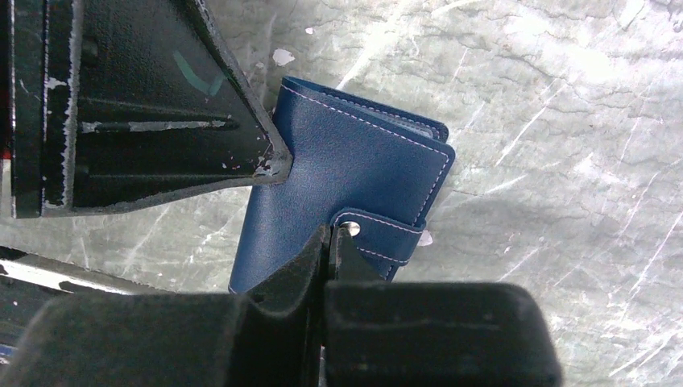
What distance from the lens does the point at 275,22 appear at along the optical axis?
142 mm

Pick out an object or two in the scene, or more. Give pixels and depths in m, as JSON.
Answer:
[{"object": "snap strap", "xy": [387, 237], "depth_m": 0.158}]

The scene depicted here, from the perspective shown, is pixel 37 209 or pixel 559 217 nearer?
pixel 37 209

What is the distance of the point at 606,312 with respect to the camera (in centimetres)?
18.9

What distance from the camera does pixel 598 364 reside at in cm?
20.2

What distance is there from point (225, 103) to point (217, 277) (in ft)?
0.356

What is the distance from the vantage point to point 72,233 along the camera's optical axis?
0.178m

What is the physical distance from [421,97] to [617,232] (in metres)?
0.121

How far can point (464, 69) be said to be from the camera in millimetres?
147

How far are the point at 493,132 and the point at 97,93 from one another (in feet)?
0.478

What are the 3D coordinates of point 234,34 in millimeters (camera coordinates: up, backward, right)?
(65, -144, -47)

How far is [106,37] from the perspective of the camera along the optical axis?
0.272 ft

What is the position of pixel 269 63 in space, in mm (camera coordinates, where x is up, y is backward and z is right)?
(54, -148, -33)

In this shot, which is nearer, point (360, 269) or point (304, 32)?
point (360, 269)

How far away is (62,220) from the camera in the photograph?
0.577 ft

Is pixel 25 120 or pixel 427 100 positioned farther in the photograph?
pixel 427 100

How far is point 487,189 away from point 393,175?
50 millimetres

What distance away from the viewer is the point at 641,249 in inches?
6.90
